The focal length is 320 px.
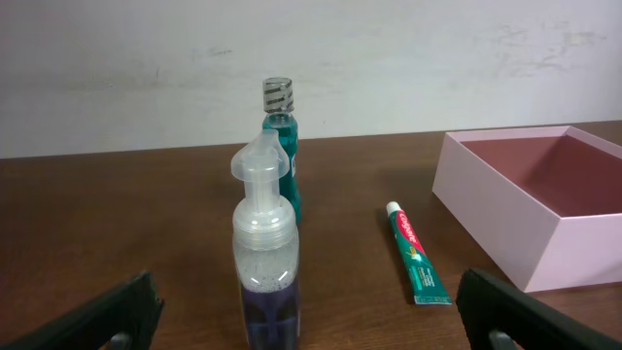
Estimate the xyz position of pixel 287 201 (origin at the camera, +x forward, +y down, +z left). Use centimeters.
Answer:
(21.3, 1.8, 1.7)

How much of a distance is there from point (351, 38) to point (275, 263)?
1.567 feet

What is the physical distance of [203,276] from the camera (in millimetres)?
324

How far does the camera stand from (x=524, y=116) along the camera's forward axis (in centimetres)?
69.5

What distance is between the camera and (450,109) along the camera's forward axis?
66.0cm

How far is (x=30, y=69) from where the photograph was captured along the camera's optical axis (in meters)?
0.505

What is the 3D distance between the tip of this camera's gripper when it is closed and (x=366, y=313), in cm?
21.9

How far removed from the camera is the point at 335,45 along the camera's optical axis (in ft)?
1.842

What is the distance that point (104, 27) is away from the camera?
1.619 feet

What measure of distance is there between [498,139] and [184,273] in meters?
0.431

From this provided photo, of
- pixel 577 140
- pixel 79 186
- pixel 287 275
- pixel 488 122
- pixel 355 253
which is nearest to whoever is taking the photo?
pixel 287 275

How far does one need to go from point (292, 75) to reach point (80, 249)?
16.31 inches

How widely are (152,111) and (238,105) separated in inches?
6.09

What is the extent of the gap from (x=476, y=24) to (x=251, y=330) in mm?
632

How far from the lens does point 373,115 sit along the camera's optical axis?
64.0 centimetres

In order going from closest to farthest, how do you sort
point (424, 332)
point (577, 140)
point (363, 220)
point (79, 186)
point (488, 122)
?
point (424, 332)
point (363, 220)
point (577, 140)
point (79, 186)
point (488, 122)

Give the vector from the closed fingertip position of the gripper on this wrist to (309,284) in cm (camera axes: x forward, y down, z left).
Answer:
(22.1, 7.5, 0.2)

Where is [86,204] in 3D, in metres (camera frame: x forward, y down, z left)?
(0.436, 0.041, 0.314)

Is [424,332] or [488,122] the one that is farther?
[488,122]

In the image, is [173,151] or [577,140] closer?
[577,140]

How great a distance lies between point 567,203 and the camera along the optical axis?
1.419ft

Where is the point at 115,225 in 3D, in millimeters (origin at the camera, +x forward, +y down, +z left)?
(398, 63, 250)

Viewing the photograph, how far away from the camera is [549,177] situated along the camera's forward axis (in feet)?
1.537

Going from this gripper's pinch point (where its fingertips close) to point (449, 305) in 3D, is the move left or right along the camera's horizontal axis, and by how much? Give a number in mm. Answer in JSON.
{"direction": "right", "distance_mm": 129}

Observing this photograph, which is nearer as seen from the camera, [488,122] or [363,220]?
[363,220]

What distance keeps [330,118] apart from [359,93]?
0.235 feet

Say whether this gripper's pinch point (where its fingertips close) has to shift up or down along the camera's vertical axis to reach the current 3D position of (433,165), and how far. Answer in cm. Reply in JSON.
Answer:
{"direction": "up", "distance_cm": 5.0}
